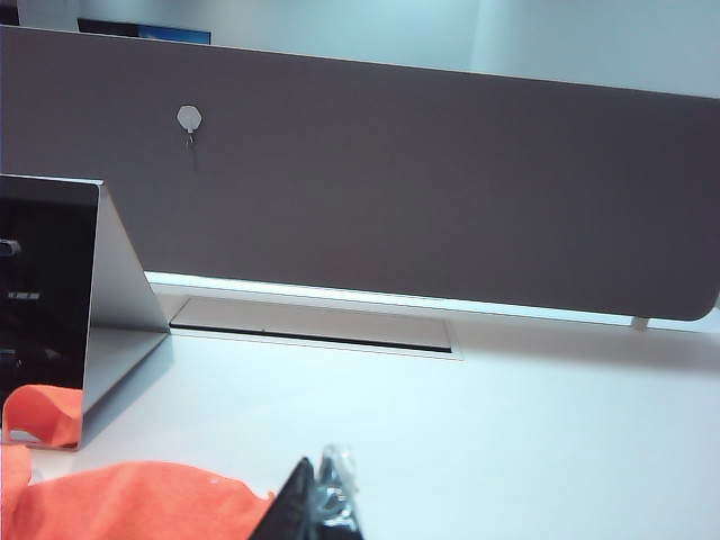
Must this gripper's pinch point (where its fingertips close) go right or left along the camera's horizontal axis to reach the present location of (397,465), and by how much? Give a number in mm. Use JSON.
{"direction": "right", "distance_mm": 37}

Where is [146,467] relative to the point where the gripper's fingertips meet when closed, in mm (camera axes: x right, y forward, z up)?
(-166, 314, -122)

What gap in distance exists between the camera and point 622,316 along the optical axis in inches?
31.48

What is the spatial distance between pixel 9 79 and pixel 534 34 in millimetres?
1506

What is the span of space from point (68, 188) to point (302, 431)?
0.984 feet

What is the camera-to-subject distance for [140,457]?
0.44 metres

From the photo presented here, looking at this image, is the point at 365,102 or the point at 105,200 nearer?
the point at 105,200

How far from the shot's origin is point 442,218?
2.388ft

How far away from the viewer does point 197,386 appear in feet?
1.79

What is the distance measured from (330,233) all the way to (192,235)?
19.9 centimetres

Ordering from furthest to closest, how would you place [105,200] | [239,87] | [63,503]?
[239,87] → [105,200] → [63,503]

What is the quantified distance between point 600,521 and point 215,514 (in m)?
0.32

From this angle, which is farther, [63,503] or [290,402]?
[290,402]

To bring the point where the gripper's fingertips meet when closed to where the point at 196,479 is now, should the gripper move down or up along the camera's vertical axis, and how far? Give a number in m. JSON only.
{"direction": "down", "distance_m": 0.131}

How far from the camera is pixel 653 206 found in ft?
2.35

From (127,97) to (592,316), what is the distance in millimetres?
743

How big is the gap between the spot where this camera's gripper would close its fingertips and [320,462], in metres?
0.39

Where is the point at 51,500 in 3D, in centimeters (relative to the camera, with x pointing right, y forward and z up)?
(-23.3, 37.9, -17.2)

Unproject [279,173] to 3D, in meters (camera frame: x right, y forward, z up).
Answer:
(-0.120, 0.706, 0.131)

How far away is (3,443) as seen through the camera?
44.0 centimetres

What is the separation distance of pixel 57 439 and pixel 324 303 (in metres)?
0.39

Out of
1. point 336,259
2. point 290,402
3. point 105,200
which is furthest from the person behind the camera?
point 336,259

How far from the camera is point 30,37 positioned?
64.5cm

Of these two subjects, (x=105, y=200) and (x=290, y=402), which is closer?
(x=105, y=200)

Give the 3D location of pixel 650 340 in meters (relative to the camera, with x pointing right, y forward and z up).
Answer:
(0.429, 0.776, -0.109)

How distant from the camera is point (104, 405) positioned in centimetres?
50.2

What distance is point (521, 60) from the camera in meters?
1.67
